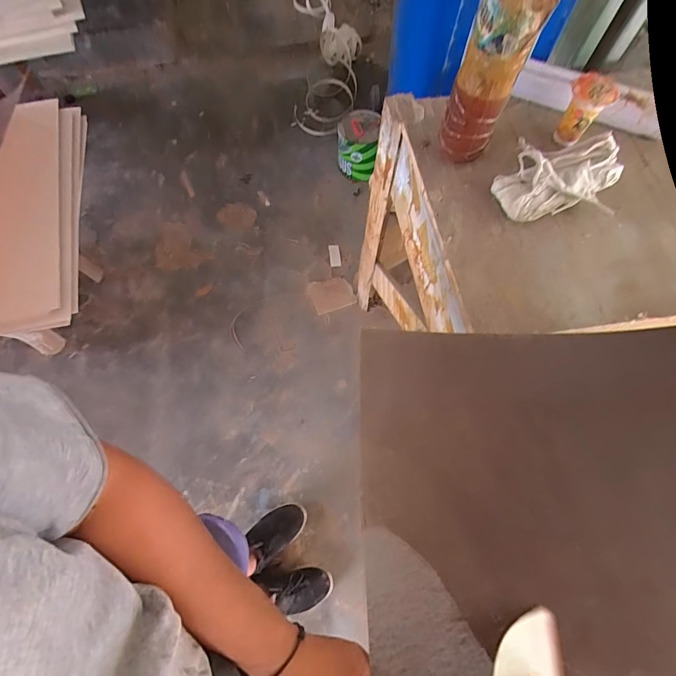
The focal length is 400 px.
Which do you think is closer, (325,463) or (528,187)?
(528,187)

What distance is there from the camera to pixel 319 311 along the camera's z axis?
153.2cm

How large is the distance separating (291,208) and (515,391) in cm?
145.7

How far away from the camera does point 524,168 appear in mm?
660

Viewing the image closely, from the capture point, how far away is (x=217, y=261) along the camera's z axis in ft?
5.315

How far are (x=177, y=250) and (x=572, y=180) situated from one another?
1.433 m

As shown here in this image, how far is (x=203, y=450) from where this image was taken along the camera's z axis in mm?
1275

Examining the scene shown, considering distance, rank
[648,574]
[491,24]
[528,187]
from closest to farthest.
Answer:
1. [648,574]
2. [491,24]
3. [528,187]

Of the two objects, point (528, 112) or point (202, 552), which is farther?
point (528, 112)

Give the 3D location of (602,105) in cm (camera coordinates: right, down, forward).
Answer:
(42.9, -37.8, 64.7)

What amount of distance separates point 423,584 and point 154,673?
10.22 inches

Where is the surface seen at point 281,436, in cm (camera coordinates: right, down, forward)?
(-18.3, 31.8, 131.6)

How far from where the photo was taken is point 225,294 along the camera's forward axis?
5.021 ft

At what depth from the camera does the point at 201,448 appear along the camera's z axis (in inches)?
50.28

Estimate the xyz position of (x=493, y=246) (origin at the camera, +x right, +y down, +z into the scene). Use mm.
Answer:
(253, -149, 652)

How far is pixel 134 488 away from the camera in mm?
329

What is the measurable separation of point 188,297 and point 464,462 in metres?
1.337

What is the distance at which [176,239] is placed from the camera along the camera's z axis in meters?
1.623

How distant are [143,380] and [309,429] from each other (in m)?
0.578

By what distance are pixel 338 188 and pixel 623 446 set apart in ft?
5.174

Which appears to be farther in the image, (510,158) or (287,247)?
(287,247)

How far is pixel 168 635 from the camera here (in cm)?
28.5

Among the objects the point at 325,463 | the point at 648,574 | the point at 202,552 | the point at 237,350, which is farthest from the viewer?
the point at 237,350
